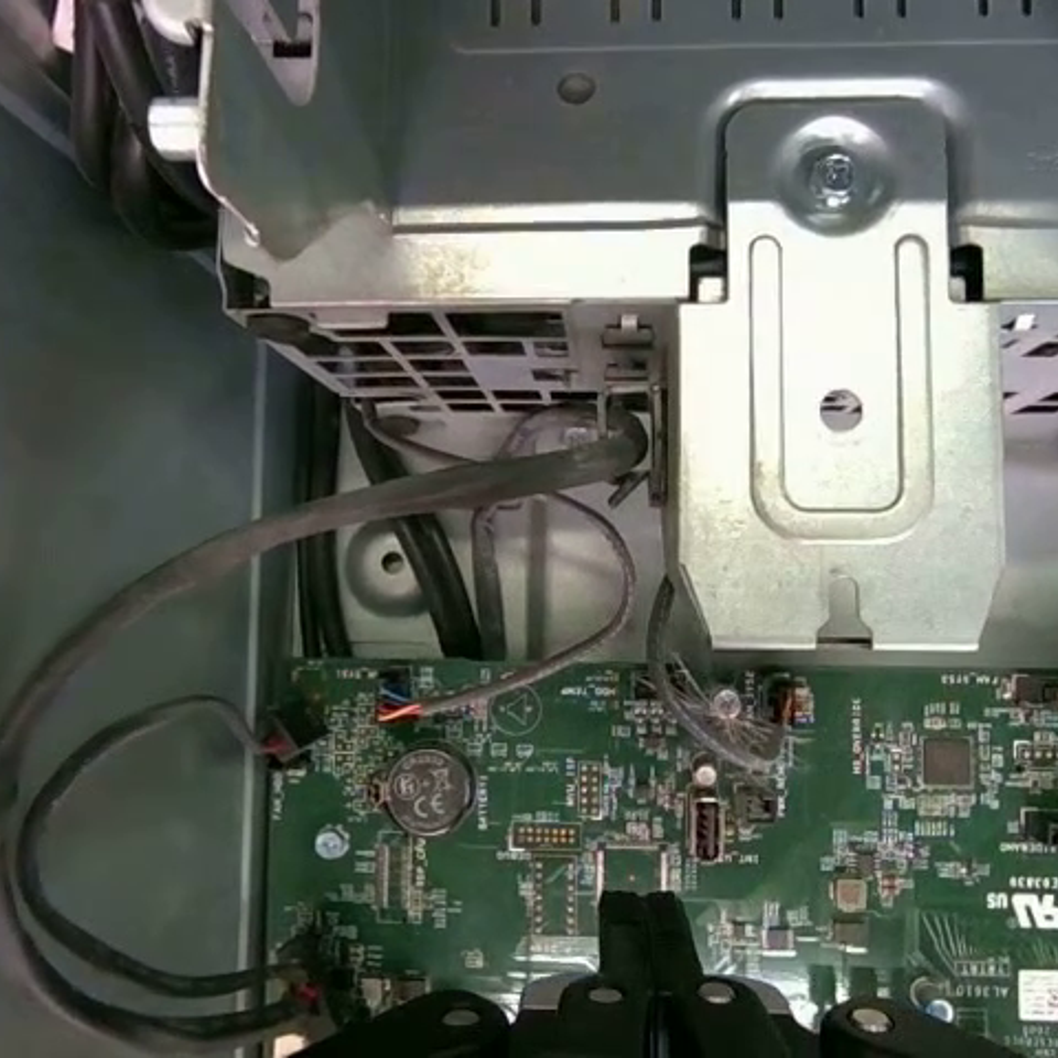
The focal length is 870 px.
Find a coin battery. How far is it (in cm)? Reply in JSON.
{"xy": [430, 781], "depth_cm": 20.4}
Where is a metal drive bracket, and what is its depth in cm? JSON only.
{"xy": [834, 375], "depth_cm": 13.0}
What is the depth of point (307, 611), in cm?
22.7
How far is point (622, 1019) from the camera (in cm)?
9.9
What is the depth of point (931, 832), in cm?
20.3
